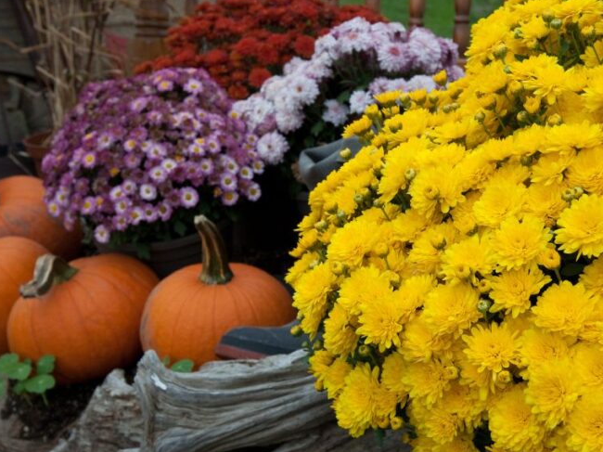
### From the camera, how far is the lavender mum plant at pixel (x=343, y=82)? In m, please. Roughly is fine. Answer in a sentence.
In camera coordinates, the lavender mum plant at pixel (x=343, y=82) has a depth of 1.63 meters.

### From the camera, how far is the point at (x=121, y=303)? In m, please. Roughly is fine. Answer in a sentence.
In camera coordinates, the point at (x=121, y=303) has a depth of 1.54 meters.

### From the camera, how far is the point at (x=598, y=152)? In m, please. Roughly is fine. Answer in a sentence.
In camera coordinates, the point at (x=598, y=152) has a depth of 0.92 meters.

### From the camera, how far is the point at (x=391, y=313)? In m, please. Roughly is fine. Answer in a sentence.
In camera coordinates, the point at (x=391, y=313) has a depth of 0.91 meters.

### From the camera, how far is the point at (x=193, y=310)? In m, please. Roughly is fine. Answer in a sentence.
In camera coordinates, the point at (x=193, y=310) has a depth of 1.45 meters.

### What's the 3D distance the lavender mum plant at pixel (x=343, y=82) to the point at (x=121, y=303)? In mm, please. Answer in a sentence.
The straight-line distance between the lavender mum plant at pixel (x=343, y=82) and the point at (x=121, y=303) is 479 millimeters.

